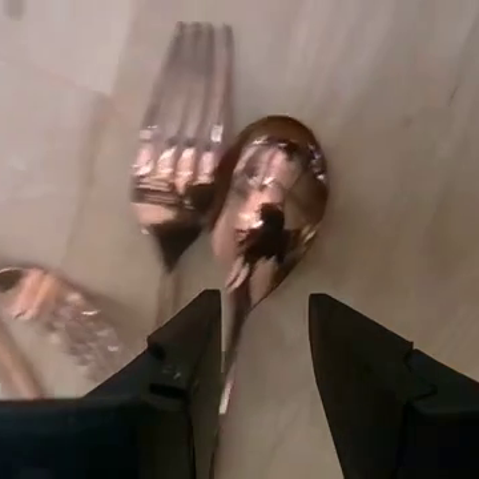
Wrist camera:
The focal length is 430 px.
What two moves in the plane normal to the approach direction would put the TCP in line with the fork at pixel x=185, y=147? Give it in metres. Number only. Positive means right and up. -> [-0.02, +0.04]
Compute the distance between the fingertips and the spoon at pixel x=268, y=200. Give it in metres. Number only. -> 0.04
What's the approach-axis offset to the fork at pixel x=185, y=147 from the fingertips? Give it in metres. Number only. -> 0.04
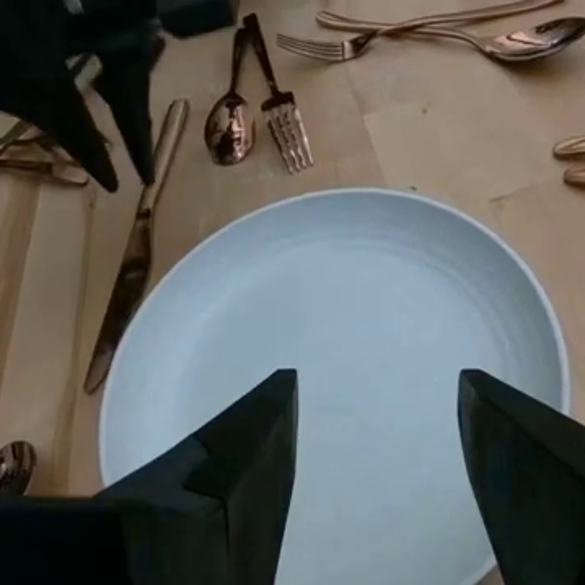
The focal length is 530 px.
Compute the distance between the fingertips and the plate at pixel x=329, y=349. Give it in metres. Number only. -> 0.14
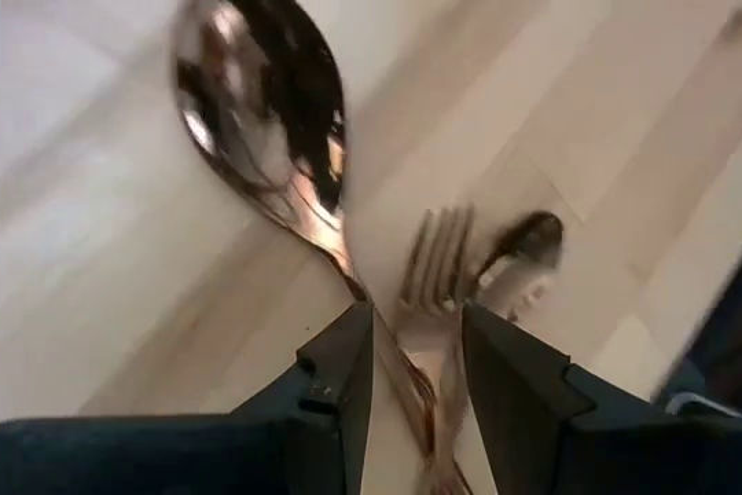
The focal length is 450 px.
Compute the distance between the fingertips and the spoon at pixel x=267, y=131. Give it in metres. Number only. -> 0.07
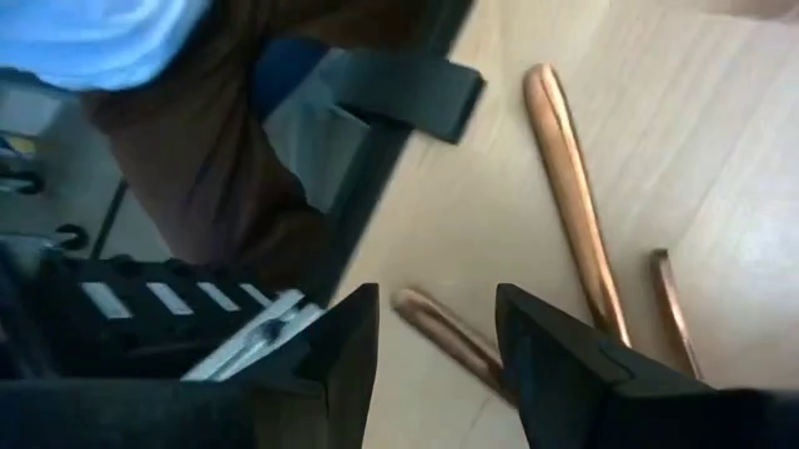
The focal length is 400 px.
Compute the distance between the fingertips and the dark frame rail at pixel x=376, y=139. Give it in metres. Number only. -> 0.07
